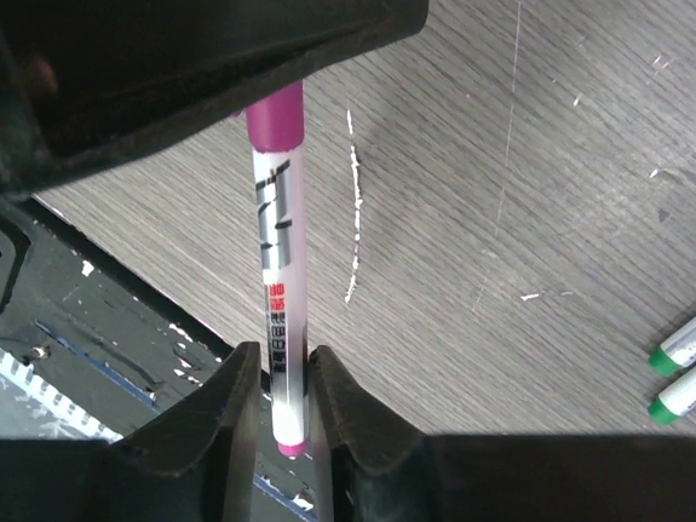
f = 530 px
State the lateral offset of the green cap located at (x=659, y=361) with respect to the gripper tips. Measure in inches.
right 5.4 in
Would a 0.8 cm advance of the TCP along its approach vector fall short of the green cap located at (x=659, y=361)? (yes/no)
yes
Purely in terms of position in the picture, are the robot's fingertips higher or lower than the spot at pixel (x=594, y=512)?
higher
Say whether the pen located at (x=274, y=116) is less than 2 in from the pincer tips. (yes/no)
no
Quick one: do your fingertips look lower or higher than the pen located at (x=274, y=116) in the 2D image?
lower
